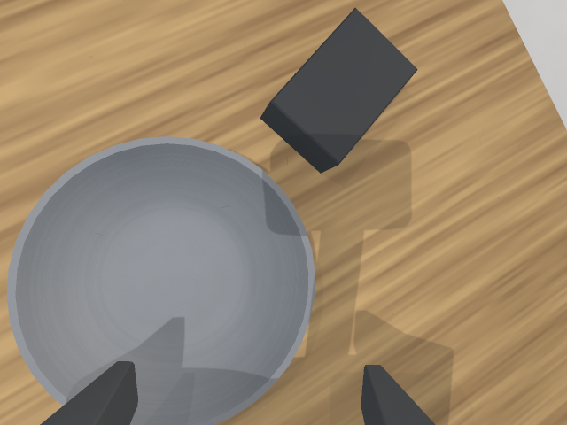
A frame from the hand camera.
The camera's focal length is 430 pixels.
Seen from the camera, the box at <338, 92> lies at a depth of 20.2 cm.
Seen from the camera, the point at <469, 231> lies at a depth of 24.7 cm.
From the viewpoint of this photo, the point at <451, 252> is 24.4 cm away.
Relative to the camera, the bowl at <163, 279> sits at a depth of 20.5 cm.
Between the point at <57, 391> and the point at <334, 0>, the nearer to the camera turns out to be the point at <57, 391>.
